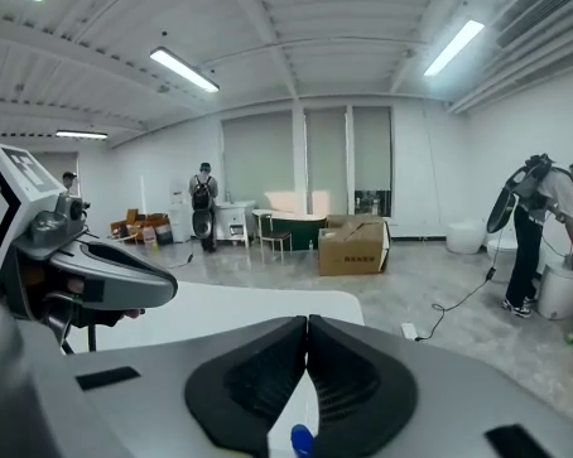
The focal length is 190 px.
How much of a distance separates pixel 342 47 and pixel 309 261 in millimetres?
3102

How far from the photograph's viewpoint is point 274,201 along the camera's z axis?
3.928 meters

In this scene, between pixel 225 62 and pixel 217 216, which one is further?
pixel 217 216

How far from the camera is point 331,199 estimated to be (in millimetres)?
3697

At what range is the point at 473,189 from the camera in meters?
2.485

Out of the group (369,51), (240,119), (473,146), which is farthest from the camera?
(240,119)

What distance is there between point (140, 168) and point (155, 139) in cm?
93.1

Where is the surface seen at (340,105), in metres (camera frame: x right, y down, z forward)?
(0.981, -2.386, 3.178)

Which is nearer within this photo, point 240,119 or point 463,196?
point 463,196

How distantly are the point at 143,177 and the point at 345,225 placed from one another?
5.307 metres

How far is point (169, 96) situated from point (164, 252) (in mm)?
2862

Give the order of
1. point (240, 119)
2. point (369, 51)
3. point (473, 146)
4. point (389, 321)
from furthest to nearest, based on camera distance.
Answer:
point (240, 119) > point (473, 146) > point (369, 51) > point (389, 321)

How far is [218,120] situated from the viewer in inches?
147.42

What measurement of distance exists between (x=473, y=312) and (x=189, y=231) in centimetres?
519.2

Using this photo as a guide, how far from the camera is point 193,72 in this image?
1.933 metres

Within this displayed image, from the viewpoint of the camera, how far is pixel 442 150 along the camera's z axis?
2.730 metres

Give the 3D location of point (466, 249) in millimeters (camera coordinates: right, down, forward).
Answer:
(2849, 350, 2278)

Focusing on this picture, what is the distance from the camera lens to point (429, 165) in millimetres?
2881

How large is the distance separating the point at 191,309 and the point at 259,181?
332.7 centimetres

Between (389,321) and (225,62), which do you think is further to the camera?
(225,62)

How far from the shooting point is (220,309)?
90.1 cm

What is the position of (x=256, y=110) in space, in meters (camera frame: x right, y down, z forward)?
(-0.654, -2.412, 3.544)

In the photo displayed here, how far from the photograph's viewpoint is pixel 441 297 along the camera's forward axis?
4.932 ft
